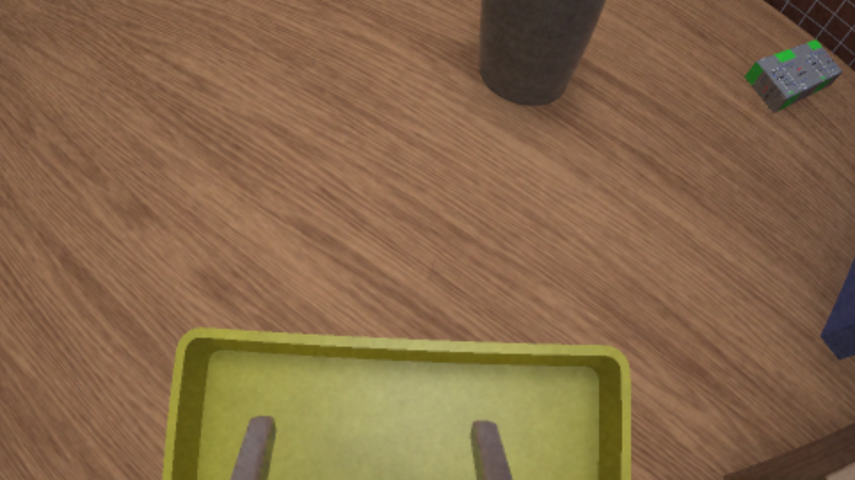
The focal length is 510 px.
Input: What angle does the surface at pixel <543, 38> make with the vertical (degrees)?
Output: 2 degrees
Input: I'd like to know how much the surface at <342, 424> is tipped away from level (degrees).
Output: 0 degrees
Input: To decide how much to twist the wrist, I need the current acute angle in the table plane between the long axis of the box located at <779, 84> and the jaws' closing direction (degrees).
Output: 27 degrees
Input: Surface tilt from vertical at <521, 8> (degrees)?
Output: 1 degree
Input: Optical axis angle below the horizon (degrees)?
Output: 67 degrees
